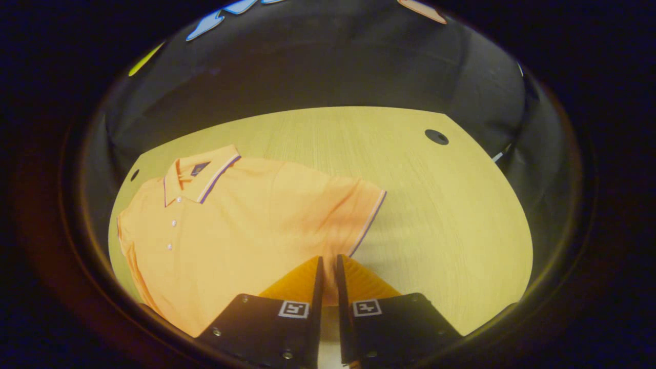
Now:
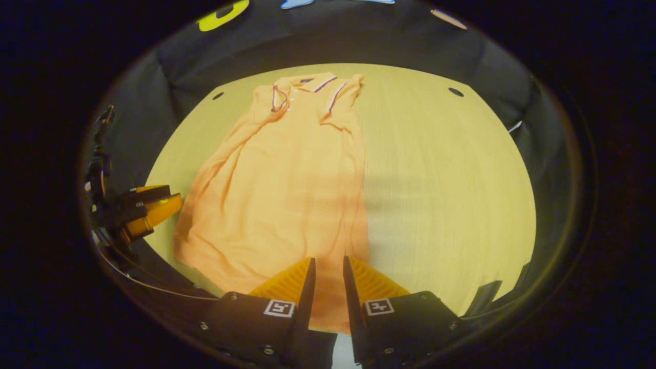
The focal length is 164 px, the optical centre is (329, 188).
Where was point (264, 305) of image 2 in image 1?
on the gripper
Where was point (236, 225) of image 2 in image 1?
out of view
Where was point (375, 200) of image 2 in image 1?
out of view
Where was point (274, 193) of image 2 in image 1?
out of view
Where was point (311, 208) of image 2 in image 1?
out of view
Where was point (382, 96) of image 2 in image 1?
[302, 205]
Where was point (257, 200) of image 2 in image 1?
out of view
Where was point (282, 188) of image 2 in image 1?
out of view
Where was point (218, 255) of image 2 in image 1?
out of view
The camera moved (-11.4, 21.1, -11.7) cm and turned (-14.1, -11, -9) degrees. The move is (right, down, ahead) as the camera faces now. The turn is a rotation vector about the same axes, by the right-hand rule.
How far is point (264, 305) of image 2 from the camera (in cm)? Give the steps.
In image 1: it moves with the camera, so can't triangulate
Depth by eye ≈ 6.0 cm
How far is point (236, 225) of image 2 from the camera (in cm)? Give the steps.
In image 1: out of view, so can't triangulate
Depth by eye ≈ 18.9 cm
